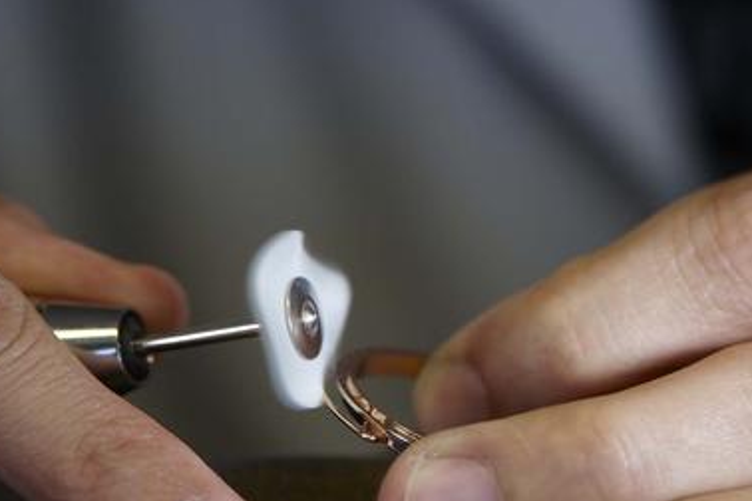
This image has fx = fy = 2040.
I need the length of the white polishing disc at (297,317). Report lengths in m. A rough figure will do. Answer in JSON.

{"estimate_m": 0.02}

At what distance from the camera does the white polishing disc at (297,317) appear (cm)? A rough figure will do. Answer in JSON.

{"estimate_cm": 23}

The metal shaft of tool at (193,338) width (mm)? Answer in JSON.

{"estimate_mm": 2}

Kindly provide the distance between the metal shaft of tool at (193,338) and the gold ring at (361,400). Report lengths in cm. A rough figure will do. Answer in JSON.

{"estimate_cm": 2}

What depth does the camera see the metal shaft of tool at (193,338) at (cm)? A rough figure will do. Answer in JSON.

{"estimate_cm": 24}

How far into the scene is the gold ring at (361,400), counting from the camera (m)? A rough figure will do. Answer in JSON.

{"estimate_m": 0.25}

